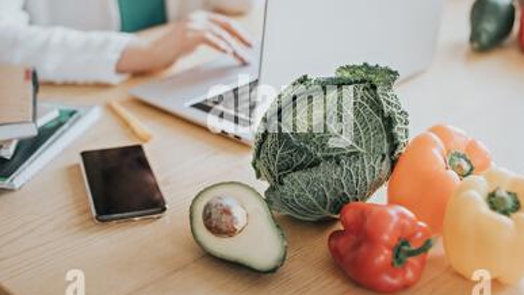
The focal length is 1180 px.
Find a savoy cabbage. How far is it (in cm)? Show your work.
Pixel: (331, 141)
Opposite edges: (268, 202), (397, 75)
Size in pixels = √((397 - 268)² + (202 - 75)²) = 181 px
Real size ≈ 16.2 cm
Distance from the camera = focal length × real size / size in pixels = 1180 × 16.2 / 181 = 105.6 cm
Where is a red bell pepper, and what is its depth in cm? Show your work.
Pixel: (381, 245)
Opposite edges: (337, 230), (425, 263)
Size in pixels = √((425 - 337)² + (263 - 230)²) = 94 px
Real size ≈ 8.1 cm
Distance from the camera = focal length × real size / size in pixels = 1180 × 8.1 / 94 = 101.7 cm
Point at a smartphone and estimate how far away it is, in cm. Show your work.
Pixel: (121, 184)
Opposite edges: (83, 152), (160, 215)
Size in pixels = √((160 - 83)² + (215 - 152)²) = 99 px
Real size ≈ 9.8 cm
Distance from the camera = focal length × real size / size in pixels = 1180 × 9.8 / 99 = 116.8 cm
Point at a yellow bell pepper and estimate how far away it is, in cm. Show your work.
Pixel: (496, 225)
Opposite edges: (467, 278), (521, 176)
Size in pixels = √((521 - 467)² + (278 - 176)²) = 115 px
Real size ≈ 10.0 cm
Distance from the camera = focal length × real size / size in pixels = 1180 × 10.0 / 115 = 102.6 cm
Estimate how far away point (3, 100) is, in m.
1.225
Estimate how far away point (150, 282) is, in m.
1.040
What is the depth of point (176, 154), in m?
1.252
